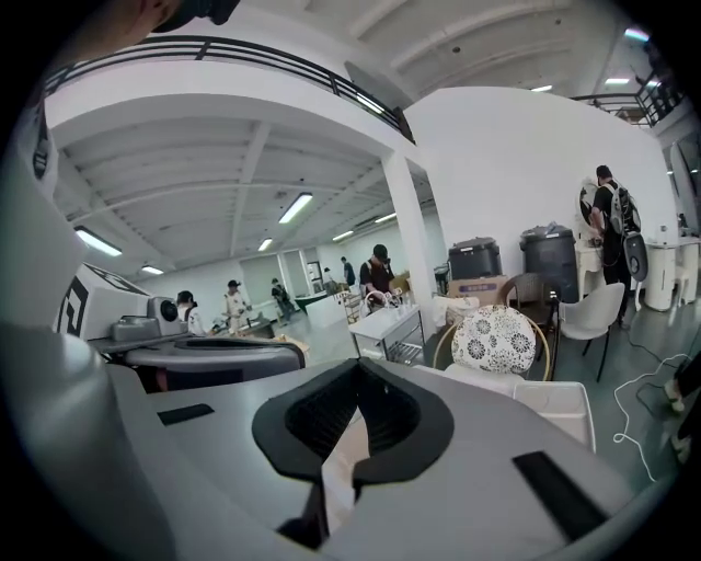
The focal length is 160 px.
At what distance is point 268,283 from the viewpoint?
4.95 meters

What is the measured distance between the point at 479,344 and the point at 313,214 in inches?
155.08

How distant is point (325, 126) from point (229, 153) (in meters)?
1.02

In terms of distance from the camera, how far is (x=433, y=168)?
7.015 ft

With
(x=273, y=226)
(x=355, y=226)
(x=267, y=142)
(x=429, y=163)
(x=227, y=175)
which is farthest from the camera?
(x=355, y=226)

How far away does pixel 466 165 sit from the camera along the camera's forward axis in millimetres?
1801

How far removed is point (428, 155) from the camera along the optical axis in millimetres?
2114

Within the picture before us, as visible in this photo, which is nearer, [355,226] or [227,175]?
[227,175]

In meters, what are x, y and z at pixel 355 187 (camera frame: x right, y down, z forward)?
(0.011, -1.631, 2.741)

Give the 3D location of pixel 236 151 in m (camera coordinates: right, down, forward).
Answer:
(-1.185, -1.272, 1.196)

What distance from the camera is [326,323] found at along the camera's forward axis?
410.6cm

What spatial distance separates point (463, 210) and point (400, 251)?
3.21 metres

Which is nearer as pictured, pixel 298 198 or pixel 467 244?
pixel 467 244

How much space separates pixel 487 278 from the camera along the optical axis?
4.337 ft

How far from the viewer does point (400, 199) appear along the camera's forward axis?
5.863 ft

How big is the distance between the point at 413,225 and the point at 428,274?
588 mm

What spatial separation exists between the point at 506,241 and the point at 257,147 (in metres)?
3.00

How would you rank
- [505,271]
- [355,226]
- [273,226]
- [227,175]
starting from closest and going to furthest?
[227,175] → [505,271] → [273,226] → [355,226]

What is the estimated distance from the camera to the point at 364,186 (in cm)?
261.3

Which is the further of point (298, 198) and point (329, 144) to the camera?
point (298, 198)

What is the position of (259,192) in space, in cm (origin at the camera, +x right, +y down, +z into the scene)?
(-142.9, -129.7, 210.6)

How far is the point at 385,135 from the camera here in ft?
4.95

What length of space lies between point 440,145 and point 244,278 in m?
5.69
